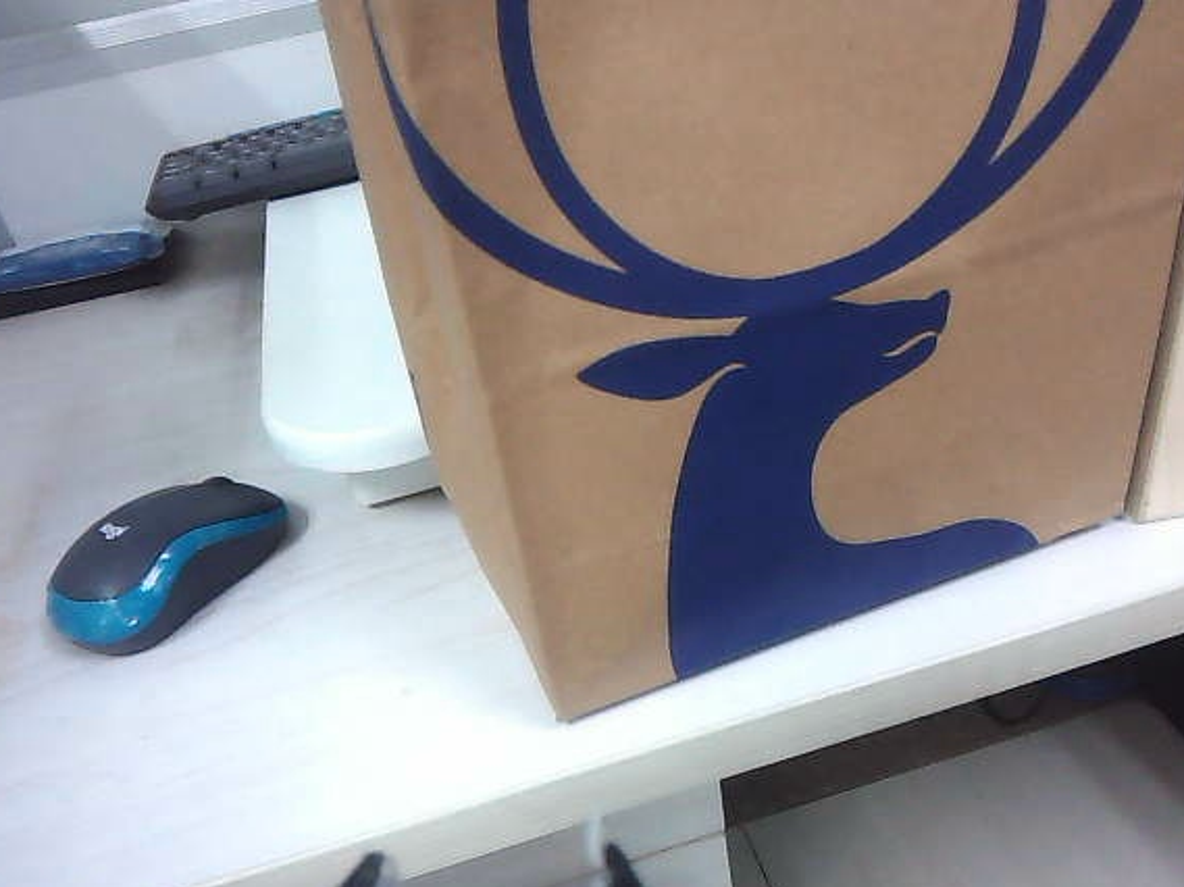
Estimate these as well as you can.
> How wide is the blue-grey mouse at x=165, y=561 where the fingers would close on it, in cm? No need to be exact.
About 5 cm, judging by the image.
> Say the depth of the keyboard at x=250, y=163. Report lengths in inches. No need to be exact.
Approximately 24 in.
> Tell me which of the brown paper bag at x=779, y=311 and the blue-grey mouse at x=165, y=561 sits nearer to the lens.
Looks like the brown paper bag.
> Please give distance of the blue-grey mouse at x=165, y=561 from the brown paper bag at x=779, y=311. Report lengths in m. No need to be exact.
~0.24 m
